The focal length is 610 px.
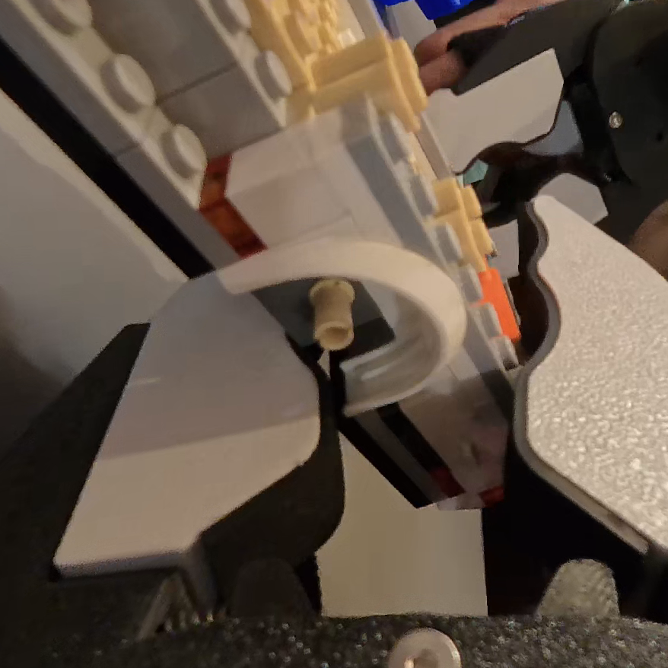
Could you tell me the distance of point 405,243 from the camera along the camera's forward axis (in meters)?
0.07

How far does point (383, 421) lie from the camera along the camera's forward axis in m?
0.09

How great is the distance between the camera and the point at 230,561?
0.07 meters

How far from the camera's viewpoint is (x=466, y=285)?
76 mm

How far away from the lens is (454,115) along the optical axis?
0.642ft

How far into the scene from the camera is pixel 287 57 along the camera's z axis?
2.49 inches

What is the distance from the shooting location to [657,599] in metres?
0.06

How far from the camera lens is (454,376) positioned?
0.281 ft

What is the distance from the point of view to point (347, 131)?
5.8cm
